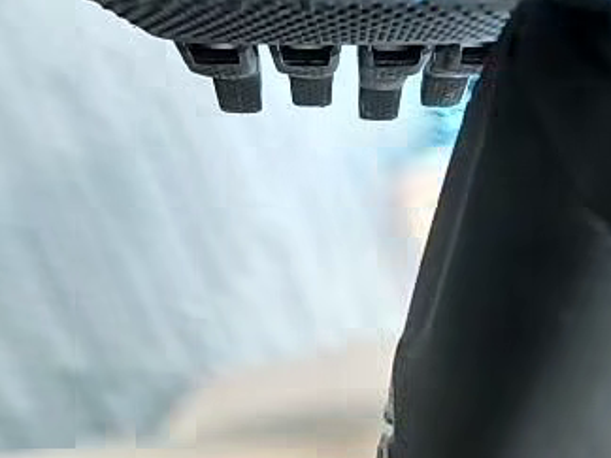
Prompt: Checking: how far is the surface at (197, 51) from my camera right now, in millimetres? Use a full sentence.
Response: The distance between the lens and the surface at (197, 51) is 114 mm.

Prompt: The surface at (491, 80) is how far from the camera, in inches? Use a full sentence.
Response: In camera coordinates, the surface at (491, 80) has a depth of 2.1 in.

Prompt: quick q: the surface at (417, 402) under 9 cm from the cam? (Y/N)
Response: Y

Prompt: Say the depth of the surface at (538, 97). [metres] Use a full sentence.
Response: The surface at (538, 97) lies at roughly 0.048 m from the camera.

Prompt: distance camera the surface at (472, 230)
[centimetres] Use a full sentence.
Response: From where the picture was taken, the surface at (472, 230) is about 5.5 cm away.

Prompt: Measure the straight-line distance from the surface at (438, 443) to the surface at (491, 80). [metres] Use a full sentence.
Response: A string stretched from the surface at (438, 443) to the surface at (491, 80) would measure 0.040 m.

